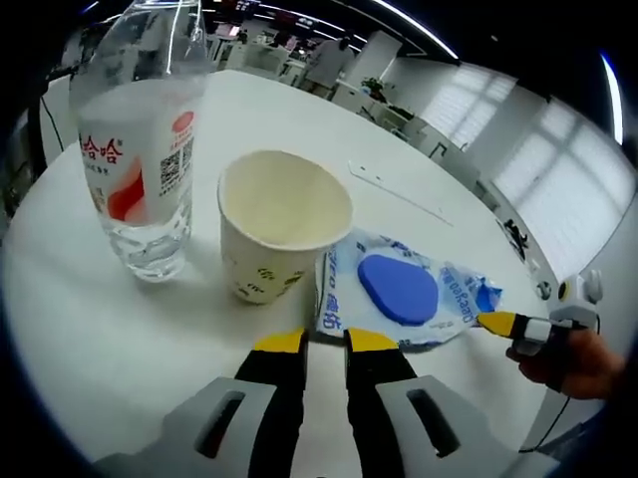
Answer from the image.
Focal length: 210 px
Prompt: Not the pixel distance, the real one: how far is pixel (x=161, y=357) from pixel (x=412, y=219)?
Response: Approximately 0.368 m.

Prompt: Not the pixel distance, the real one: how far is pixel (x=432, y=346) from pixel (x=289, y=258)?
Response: Approximately 0.189 m.

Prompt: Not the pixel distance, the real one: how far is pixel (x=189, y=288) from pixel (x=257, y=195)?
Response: Approximately 0.079 m.

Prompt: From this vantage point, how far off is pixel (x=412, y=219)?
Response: About 0.338 m.

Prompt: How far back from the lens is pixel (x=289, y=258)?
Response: Roughly 0.083 m from the viewpoint.

